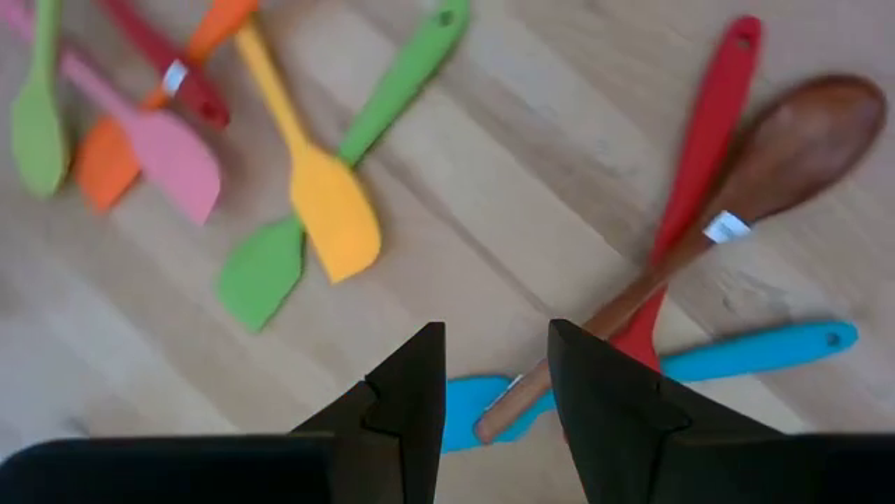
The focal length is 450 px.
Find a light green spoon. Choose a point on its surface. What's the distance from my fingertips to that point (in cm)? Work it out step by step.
Where the fingertips would meet: pixel (492, 336), depth ≈ 11.0 cm
Light green spoon: pixel (34, 114), depth ≈ 25.1 cm
Forward = object depth − fingertip depth = 25.1 − 11.0 = 14.1 cm
Right of the fingertips ≈ -24.3 cm
Down from the fingertips ≈ -9.9 cm
Straight-line distance = √(forward² + right² + down²) = √(14.1² + (-24.3)² + (-9.9)²) = 29.8 cm
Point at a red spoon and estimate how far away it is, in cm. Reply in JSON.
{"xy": [699, 167], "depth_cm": 18.7}
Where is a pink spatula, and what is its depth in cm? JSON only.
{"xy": [147, 133], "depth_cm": 23.5}
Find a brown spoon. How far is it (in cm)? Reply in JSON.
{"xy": [762, 177], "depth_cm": 17.4}
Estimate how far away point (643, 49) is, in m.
0.194
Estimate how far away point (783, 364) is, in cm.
19.4
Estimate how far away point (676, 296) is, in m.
0.208
